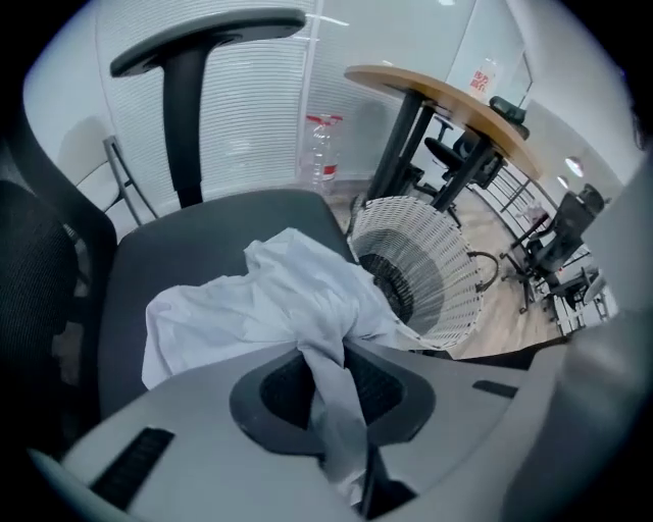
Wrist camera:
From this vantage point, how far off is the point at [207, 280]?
approx. 15.4 centimetres
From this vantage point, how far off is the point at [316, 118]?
approx. 62.7 centimetres
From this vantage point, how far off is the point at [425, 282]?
approx. 50.4 centimetres
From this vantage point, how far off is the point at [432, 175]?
approx. 137.3 centimetres
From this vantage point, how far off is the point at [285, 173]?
approx. 99.7 centimetres
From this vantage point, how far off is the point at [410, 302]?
approx. 57.0 centimetres
